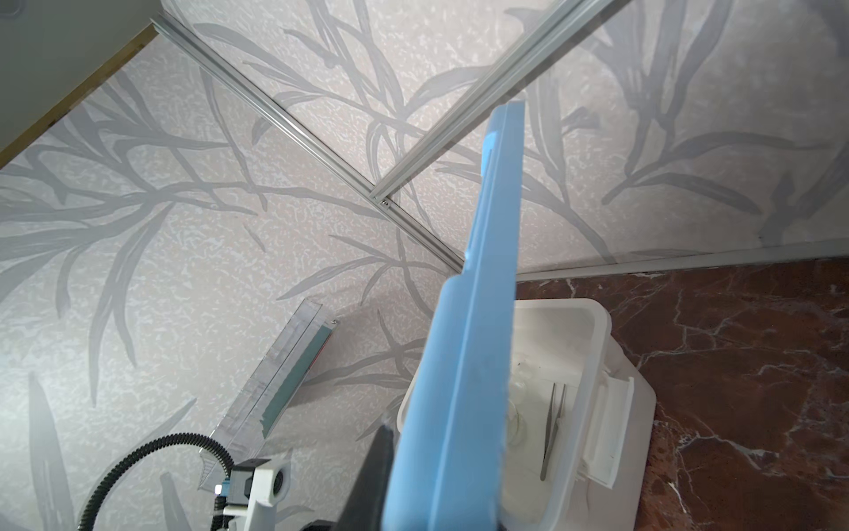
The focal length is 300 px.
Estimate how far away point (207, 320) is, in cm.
63.2
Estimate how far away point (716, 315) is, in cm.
38.7
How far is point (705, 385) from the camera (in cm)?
35.8
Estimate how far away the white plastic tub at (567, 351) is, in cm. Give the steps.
Physical span ≈ 20.7 cm
Opposite edges: (518, 412), (651, 422)
Span in the image = √((651 - 518)² + (422 - 412)²) = 133 px
Distance from the camera = focal length × physical span / span in the image = 300 × 20.7 / 133 = 46.7 cm
